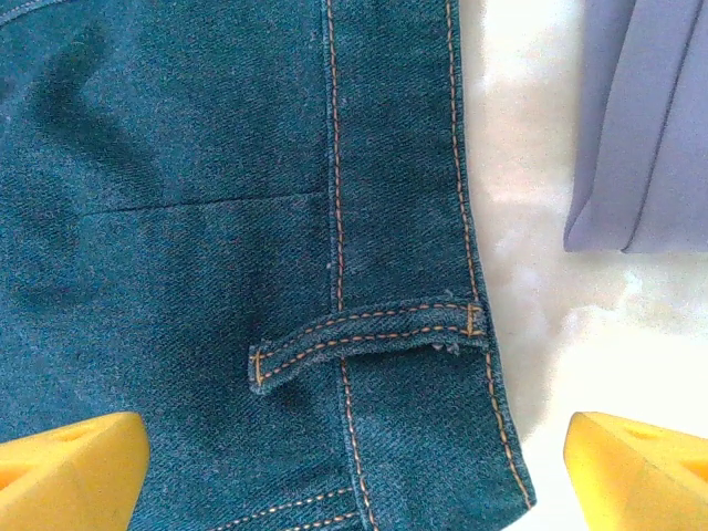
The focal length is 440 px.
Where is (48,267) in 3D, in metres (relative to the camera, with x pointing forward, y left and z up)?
(0.160, 0.113, 0.001)

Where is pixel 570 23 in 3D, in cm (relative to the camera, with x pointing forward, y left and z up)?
(12.5, -6.3, 7.2)

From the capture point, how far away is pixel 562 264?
0.415 feet

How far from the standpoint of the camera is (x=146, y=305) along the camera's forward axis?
0.482 ft

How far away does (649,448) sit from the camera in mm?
73

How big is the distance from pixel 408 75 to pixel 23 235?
15.1cm

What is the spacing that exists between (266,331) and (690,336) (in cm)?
12.3

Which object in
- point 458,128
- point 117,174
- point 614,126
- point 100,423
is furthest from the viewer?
point 117,174

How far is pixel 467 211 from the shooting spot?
0.14m

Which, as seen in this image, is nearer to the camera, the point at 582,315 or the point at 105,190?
the point at 582,315

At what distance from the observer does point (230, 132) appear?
0.15m

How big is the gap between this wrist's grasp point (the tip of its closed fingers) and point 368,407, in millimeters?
35

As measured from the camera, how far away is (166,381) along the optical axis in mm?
142

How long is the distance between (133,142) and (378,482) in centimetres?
14.4

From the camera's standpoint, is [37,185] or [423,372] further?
[37,185]

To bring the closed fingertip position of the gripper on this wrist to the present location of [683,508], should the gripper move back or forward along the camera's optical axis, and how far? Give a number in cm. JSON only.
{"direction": "back", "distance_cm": 3.1}

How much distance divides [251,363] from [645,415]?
0.12 m

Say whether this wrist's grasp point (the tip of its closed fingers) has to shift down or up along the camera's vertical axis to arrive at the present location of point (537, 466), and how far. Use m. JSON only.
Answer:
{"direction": "down", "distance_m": 0.023}

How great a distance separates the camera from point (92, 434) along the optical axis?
3.10 inches

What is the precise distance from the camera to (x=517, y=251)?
0.429ft

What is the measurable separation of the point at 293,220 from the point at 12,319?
0.11m

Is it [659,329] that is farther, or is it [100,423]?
[659,329]

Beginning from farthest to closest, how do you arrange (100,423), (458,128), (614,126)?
1. (458,128)
2. (614,126)
3. (100,423)

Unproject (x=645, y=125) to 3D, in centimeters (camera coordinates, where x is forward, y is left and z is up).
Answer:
(11.0, -7.4, 3.7)

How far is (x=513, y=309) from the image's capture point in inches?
5.16

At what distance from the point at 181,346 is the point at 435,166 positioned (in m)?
0.10

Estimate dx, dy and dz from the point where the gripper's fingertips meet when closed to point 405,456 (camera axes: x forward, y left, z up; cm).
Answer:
(2.9, -1.4, -1.7)
